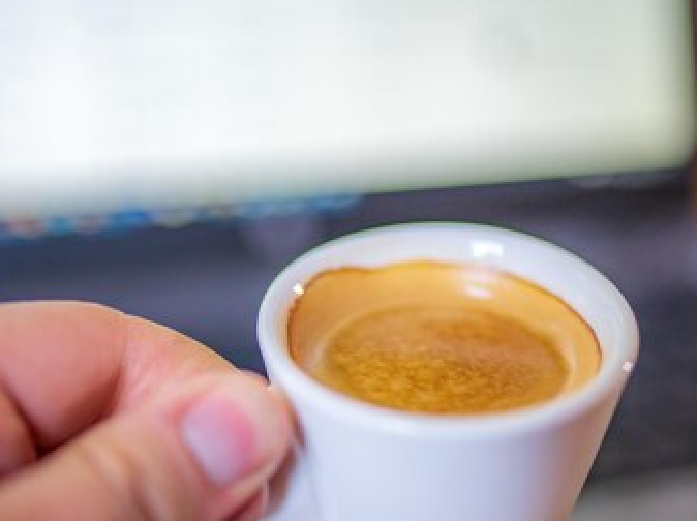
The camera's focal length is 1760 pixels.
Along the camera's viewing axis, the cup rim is 0.27 m out.
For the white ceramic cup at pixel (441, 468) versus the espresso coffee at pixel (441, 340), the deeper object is the espresso coffee.
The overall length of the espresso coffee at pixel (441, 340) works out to 0.06 m.
